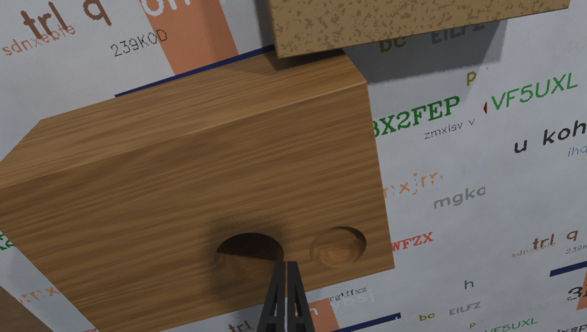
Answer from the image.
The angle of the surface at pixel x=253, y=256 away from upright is 0 deg.
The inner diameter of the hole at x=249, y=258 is 4 cm.
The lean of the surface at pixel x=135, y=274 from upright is 90 deg.
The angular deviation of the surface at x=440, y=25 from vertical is 90 deg.
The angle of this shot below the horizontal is 56 deg.
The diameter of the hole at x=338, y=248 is 3 cm.
